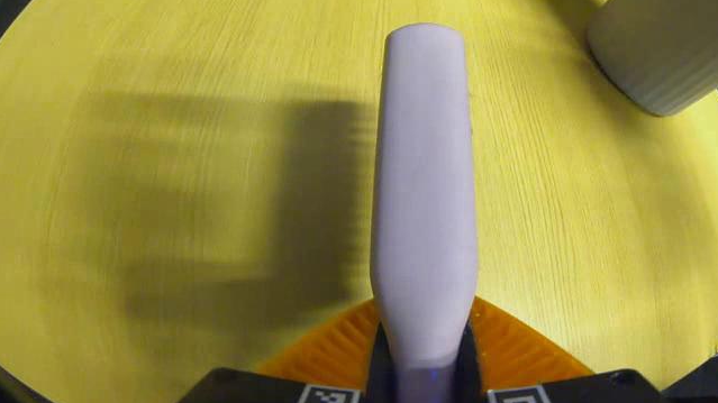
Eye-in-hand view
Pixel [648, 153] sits 12 in from the camera.
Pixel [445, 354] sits 4 in from the camera.
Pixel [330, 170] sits 9 in from the camera.
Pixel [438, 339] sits 4 in from the camera.
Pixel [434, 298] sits 4 in from the camera.
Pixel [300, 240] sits 9 in from the camera.
